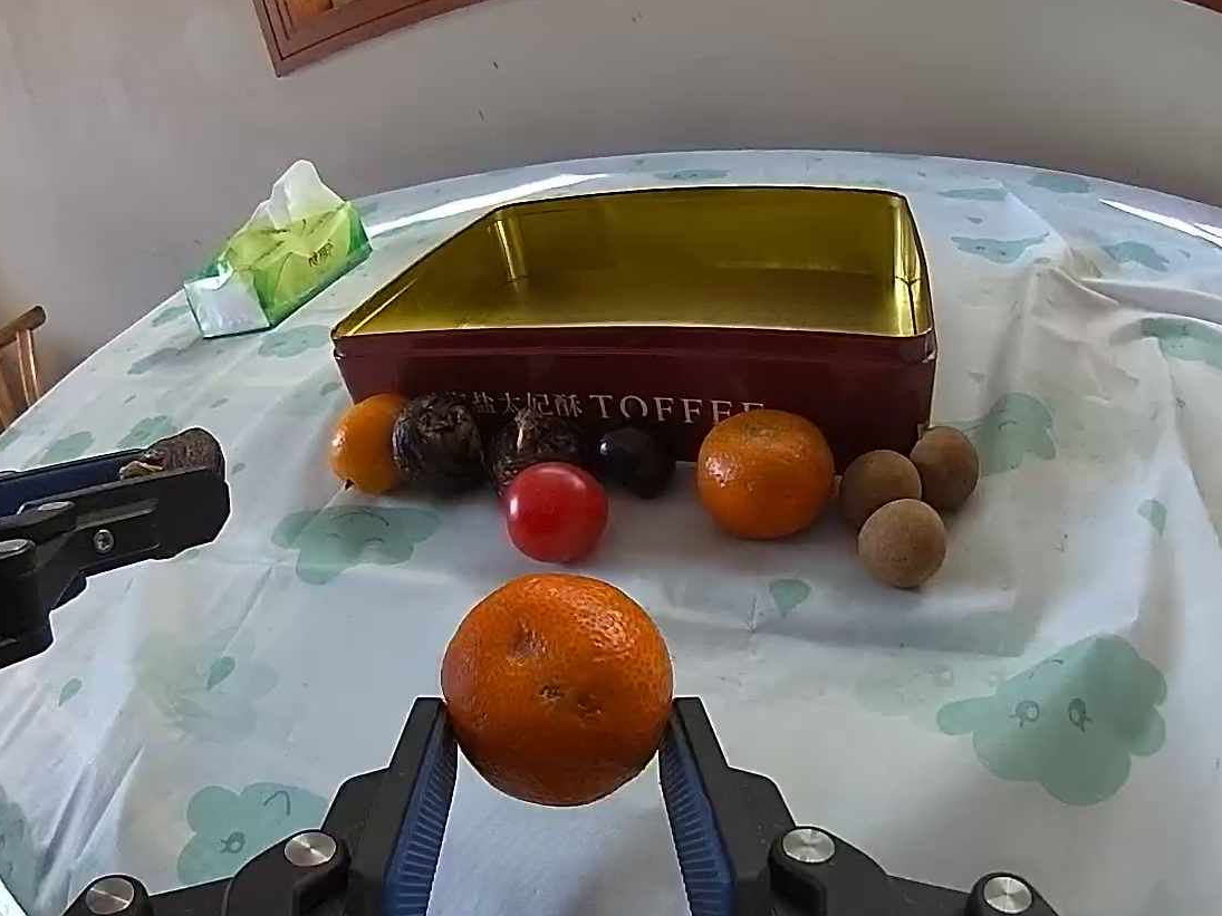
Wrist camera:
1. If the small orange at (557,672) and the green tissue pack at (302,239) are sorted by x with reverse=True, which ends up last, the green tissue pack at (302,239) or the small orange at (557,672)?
the green tissue pack
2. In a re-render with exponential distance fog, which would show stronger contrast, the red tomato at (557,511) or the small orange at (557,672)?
the small orange
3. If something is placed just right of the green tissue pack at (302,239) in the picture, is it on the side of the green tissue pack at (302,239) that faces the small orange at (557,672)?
yes
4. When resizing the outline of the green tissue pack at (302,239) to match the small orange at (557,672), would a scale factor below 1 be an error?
no
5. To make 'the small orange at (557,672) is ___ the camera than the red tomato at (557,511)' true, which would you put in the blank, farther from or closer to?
closer to
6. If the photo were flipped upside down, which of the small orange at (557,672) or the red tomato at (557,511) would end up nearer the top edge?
the small orange
